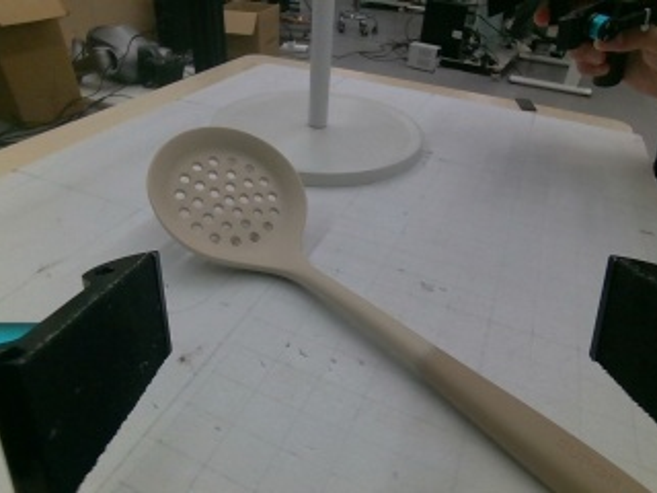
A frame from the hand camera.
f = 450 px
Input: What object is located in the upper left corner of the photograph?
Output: A cardboard box
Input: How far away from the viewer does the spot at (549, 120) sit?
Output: I'd say 535 millimetres.
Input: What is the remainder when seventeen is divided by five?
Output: The remainder is two.
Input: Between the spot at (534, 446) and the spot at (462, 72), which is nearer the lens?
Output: It looks like the spot at (534, 446) is nearer.
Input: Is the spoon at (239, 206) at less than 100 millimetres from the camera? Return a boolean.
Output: false
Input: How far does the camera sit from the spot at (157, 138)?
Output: It's roughly 427 millimetres from the lens.
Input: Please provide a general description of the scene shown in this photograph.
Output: A beige utensil with a perforated head lies on a white tabletop marked with faint lines and smudges, and a white pole with a round base stands behind it. Black gripper fingers are visible at the left and right edges of the photograph. Cardboard boxes, cables and assorted equipment can be seen in the background.
